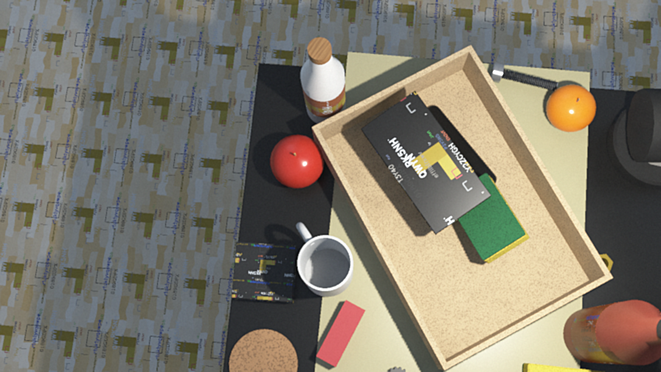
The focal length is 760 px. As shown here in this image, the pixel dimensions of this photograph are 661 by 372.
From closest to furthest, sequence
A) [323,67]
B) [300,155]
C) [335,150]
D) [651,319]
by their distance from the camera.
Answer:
[651,319] < [323,67] < [300,155] < [335,150]

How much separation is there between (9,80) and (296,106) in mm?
1320

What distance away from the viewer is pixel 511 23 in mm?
2151

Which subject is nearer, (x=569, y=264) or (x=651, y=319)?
(x=651, y=319)

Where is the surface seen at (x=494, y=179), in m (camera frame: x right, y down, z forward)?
(0.242, -0.009, 1.127)

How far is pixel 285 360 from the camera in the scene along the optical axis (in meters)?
1.090

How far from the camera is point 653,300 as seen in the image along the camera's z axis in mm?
1096

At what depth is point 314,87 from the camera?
1017mm

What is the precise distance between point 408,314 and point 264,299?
20.8cm

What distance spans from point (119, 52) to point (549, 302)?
59.76 inches

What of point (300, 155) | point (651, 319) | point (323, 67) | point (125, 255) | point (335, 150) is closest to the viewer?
point (651, 319)

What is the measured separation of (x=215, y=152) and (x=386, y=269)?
1.109 m

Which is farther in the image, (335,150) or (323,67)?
(335,150)

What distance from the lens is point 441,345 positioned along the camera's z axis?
3.569ft

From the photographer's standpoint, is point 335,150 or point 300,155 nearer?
point 300,155

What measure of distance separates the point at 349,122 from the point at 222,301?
40.09 inches

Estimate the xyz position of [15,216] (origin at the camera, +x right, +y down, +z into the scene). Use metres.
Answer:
(-0.856, 0.083, 2.078)

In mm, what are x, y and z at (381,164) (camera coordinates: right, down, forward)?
(77, -32, 1146)

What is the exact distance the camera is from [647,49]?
212.3cm

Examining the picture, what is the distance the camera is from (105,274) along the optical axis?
2037 millimetres

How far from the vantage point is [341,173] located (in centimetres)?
107.1

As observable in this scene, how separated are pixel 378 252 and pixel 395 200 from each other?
9.9 centimetres

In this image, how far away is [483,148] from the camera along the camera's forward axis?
1146 millimetres
